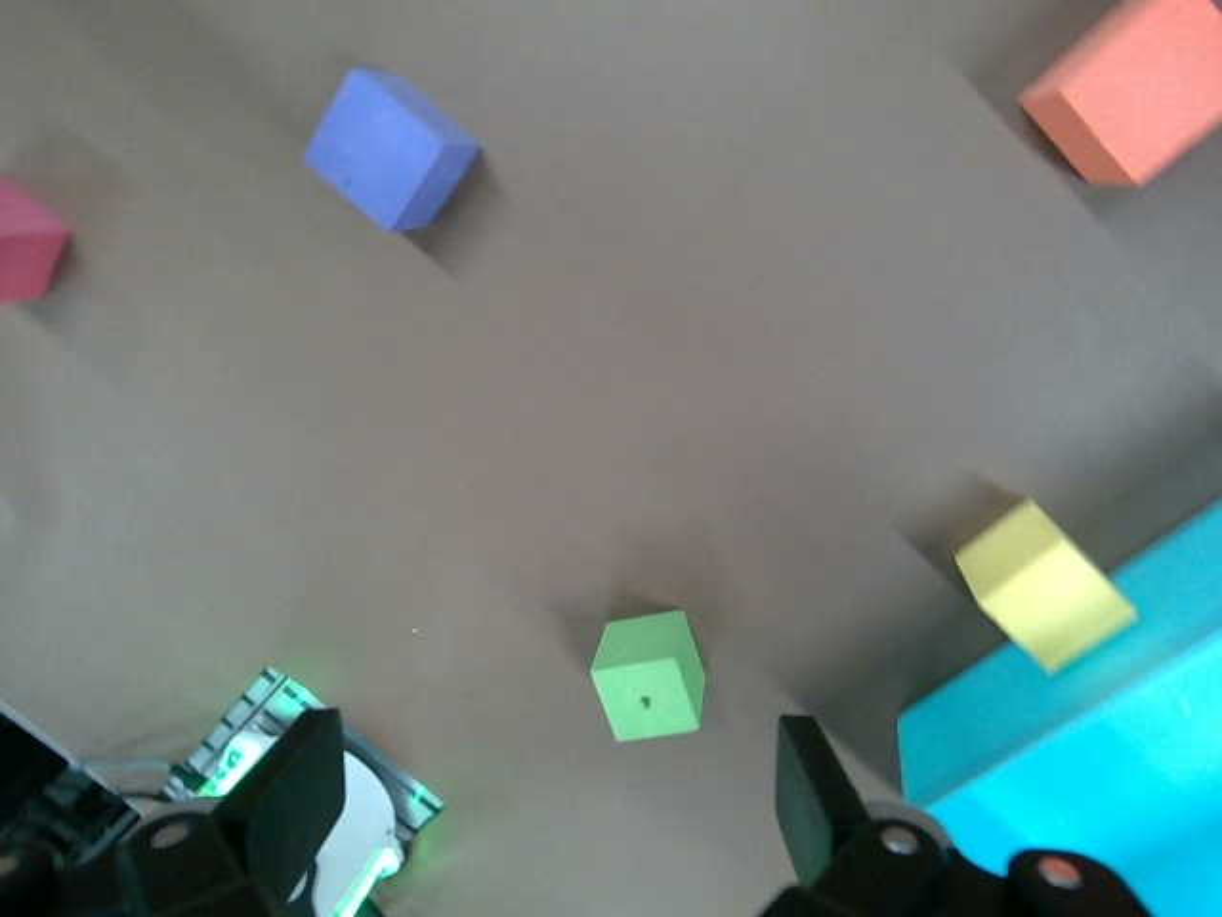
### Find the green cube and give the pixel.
(648, 675)

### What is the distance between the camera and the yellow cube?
42.0 cm

